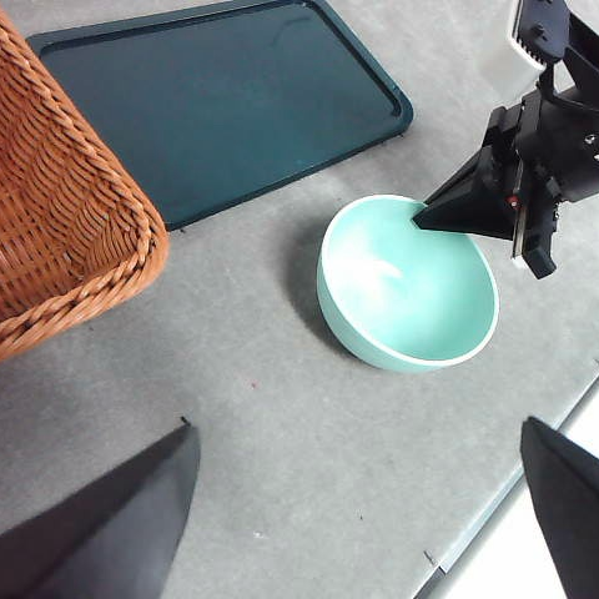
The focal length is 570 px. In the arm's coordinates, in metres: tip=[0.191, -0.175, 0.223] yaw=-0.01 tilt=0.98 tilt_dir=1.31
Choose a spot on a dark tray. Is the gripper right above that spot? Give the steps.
Dark tray: pixel (222, 100)
Going straight down, the gripper lands at: (226, 570)
Gap right in the picture ≈ -0.044 m
Gap up in the picture ≈ 0.309 m
Picture right, in the arm's axes = (cos(yaw), sin(yaw)) = (cos(-0.01), sin(-0.01)) = (1.000, -0.010)
Picture up, in the arm's axes = (-sin(yaw), cos(yaw)) = (0.010, 1.000)
Move = gap right × picture right + gap up × picture up = -0.044 × (1.000, -0.010) + 0.309 × (0.010, 1.000) = (-0.041, 0.309) m
New position = tip + move = (0.191, -0.175) + (-0.041, 0.309) = (0.150, 0.134) m
Distance to move = √((-0.041)² + 0.309²) = 0.312 m
Lined up (within 0.02 m)? 0.312 ≥ 0.02, so no
